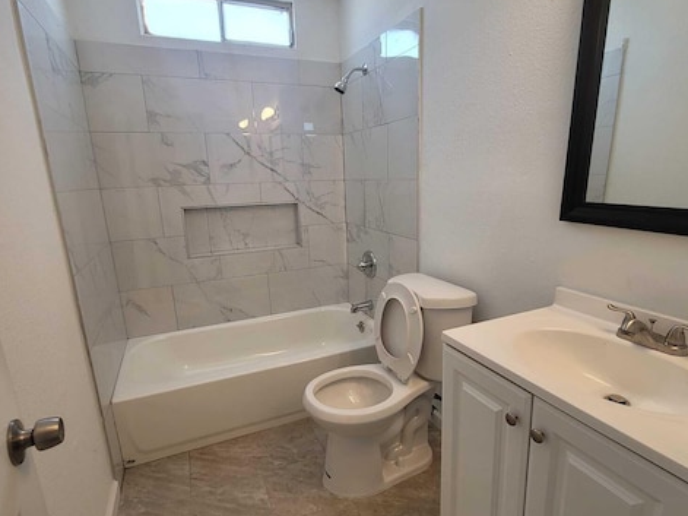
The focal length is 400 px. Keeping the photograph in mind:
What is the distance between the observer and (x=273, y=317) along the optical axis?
9.23ft

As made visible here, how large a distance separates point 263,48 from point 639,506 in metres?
2.76

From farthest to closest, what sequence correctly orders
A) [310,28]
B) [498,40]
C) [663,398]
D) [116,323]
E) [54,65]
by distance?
1. [310,28]
2. [116,323]
3. [54,65]
4. [498,40]
5. [663,398]

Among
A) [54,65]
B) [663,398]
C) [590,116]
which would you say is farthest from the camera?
[54,65]

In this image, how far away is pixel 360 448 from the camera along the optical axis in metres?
1.67

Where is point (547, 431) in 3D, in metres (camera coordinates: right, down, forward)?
(0.44, 0.38, 0.86)

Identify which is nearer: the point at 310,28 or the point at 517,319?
the point at 517,319

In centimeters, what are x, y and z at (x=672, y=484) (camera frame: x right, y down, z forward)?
(53, 37, 64)

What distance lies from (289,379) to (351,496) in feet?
2.25

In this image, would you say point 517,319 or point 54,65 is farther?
point 54,65

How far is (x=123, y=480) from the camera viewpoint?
73.4 inches

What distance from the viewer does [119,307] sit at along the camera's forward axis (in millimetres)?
2386

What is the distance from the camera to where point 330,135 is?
2.80 meters

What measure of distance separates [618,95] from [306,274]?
216 cm

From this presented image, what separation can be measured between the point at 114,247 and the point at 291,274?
1.11m

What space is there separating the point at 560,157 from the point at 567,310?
19.6 inches

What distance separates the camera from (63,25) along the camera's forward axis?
1.99 metres

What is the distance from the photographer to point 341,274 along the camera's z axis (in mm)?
3007

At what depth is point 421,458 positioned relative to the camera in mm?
1838

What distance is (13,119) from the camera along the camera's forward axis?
1.21 metres

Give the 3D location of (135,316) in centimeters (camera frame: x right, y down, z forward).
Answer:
(-131, 37, 252)

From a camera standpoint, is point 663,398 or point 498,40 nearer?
point 663,398

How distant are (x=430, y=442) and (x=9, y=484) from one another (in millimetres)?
1806
